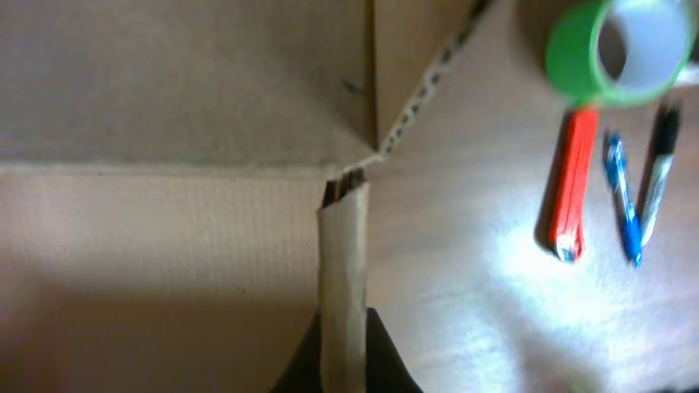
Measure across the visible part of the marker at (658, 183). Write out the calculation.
True size ≈ 13.9 cm
Endpoints: (647, 242), (672, 108)
Size in the image = sqrt((672 - 647)^2 + (242 - 108)^2) = 136 px
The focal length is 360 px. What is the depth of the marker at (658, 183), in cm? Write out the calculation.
Distance = focal length * true size / size in the image = 360 * 13.9 / 136 = 36.8 cm
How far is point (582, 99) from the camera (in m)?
0.32
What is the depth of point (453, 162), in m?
0.33
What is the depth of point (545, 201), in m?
0.35
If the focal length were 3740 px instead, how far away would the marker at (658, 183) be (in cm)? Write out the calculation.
Distance = focal length * true size / size in the image = 3740 * 13.9 / 136 = 382.2 cm
